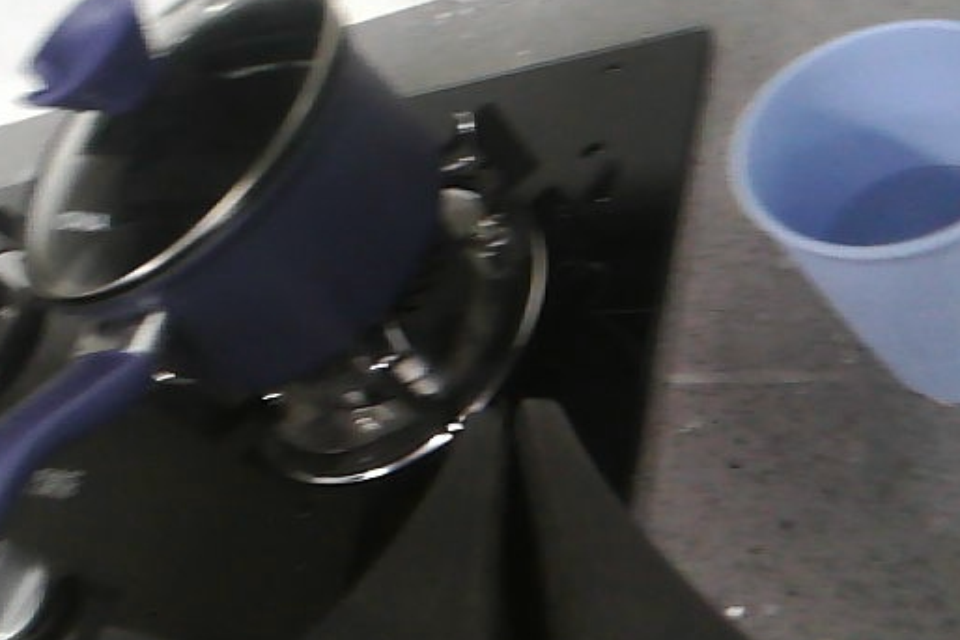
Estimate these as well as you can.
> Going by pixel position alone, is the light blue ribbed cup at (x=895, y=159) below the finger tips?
No.
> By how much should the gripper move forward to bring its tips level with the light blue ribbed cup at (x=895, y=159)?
Roughly 19.3 cm ahead of the tips.
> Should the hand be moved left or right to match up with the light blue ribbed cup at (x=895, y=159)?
Pretty sure it's right.
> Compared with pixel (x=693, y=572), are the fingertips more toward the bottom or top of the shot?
The fingertips are closer to the top edge than pixel (x=693, y=572).
